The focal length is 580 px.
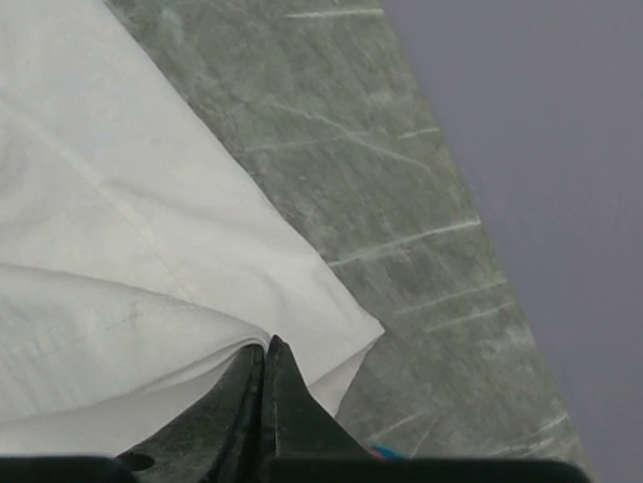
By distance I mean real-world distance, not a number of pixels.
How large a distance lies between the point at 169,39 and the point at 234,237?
0.114 meters

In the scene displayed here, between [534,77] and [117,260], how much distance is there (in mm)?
239

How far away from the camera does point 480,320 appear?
1.312ft

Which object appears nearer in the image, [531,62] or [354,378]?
[531,62]

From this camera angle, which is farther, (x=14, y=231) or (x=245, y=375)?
(x=14, y=231)

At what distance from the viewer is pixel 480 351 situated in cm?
39.9

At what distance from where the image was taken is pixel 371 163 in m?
0.369

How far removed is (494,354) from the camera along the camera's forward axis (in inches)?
15.89

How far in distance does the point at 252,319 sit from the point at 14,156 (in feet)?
0.482

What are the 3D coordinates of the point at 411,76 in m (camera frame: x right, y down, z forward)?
(0.057, -0.105, 0.383)

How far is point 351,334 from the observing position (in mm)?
338

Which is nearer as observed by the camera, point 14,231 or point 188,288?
point 14,231

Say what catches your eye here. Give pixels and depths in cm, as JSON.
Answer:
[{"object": "pinched cloth", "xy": [25, 225], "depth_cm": 28.0}]

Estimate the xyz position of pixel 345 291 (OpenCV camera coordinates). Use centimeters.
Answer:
(1.4, 3.0, 35.1)

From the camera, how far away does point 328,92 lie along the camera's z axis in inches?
14.11

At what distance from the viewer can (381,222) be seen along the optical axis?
37.0 centimetres

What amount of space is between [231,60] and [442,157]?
0.149 metres

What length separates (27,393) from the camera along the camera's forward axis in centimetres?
26.4
